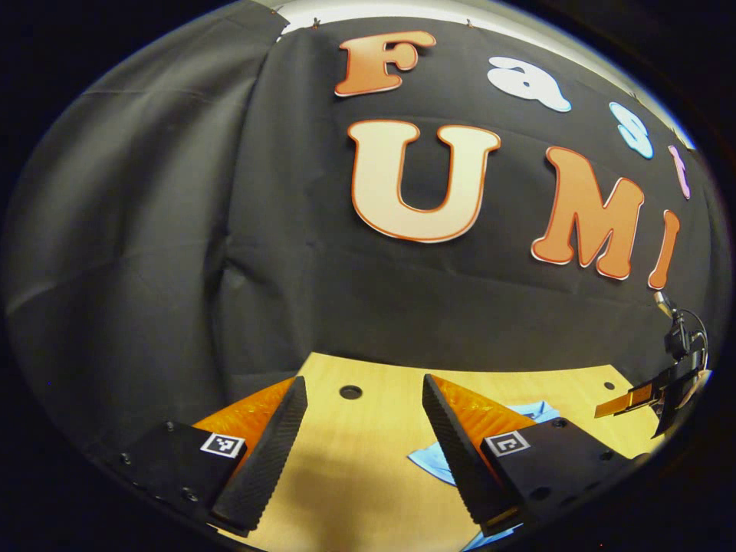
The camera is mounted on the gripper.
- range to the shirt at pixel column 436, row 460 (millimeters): 313
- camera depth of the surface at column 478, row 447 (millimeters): 67
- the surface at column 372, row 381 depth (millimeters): 585
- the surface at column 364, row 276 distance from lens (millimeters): 590
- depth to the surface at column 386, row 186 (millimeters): 515
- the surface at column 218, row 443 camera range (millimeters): 59
